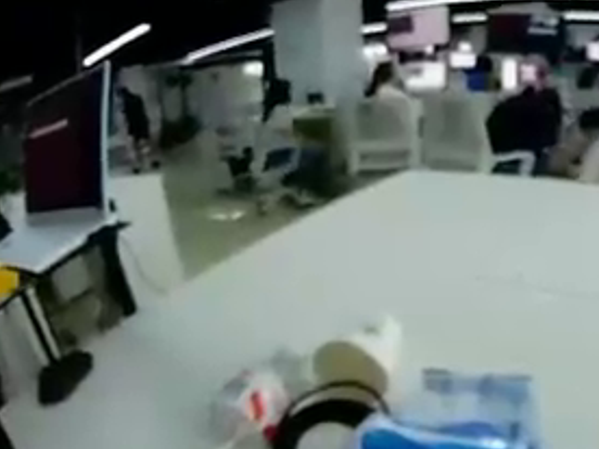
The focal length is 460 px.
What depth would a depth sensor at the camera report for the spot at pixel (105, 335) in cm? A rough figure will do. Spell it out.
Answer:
Sixty-six centimetres
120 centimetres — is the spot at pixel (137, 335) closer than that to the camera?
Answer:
Yes
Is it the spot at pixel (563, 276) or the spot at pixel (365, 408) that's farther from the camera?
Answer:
The spot at pixel (563, 276)
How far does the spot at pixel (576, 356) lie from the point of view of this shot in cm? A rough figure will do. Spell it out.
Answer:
Thirty-nine centimetres
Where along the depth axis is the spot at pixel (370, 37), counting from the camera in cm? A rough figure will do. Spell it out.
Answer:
Six hundred thirteen centimetres
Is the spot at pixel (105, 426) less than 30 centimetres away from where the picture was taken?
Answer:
No
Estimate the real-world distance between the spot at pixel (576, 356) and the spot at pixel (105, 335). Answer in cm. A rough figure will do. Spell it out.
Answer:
Sixty-five centimetres
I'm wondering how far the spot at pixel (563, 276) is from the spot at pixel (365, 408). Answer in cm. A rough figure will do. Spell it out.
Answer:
Thirty-seven centimetres
